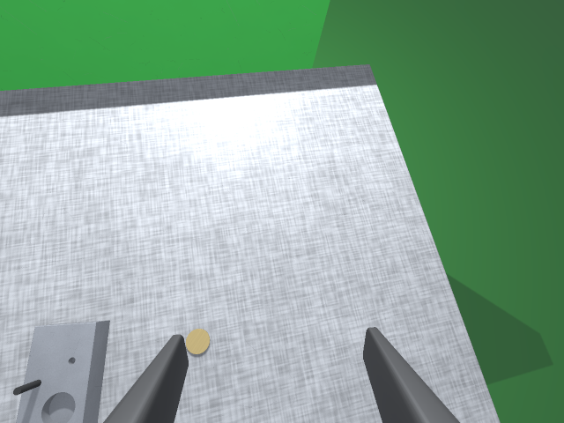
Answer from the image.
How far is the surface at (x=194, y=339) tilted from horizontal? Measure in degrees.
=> 0 deg.
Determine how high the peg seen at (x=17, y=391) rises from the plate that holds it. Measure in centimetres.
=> 2.0 cm.
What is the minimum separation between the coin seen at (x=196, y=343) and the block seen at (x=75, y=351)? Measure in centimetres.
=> 6.8 cm.
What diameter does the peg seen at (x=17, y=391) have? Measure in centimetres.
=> 0.5 cm.
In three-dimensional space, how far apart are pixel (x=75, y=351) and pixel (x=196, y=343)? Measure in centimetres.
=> 9.3 cm.
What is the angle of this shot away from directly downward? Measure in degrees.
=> 19 deg.
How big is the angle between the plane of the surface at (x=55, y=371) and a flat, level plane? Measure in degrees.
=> 0 deg.
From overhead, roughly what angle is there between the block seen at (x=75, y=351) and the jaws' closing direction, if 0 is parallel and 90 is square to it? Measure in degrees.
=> 89 deg.
